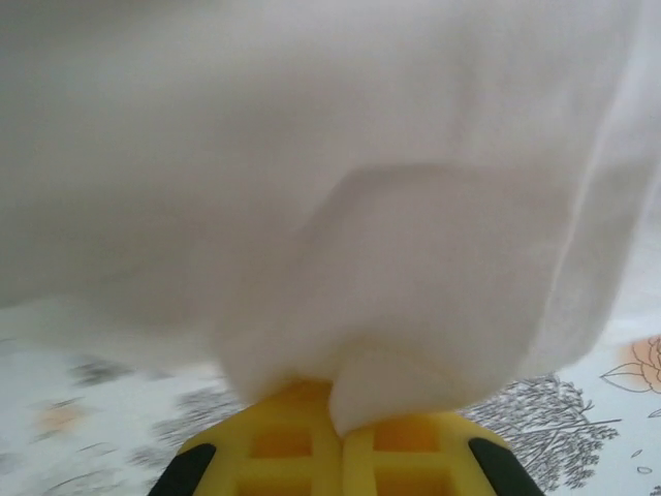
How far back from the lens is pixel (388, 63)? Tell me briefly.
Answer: Roughly 7.7 centimetres from the viewpoint.
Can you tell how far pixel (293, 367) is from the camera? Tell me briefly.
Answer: Somewhere near 9.7 centimetres.
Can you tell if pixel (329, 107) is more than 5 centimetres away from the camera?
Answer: Yes
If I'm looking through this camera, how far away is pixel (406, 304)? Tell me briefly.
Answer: The camera is 9.2 centimetres from pixel (406, 304).
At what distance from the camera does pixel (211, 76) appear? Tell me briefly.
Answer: I'd say 7.9 centimetres.
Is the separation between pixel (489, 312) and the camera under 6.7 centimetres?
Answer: No
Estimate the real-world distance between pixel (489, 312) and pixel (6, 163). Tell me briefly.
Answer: Just about 11.5 centimetres.
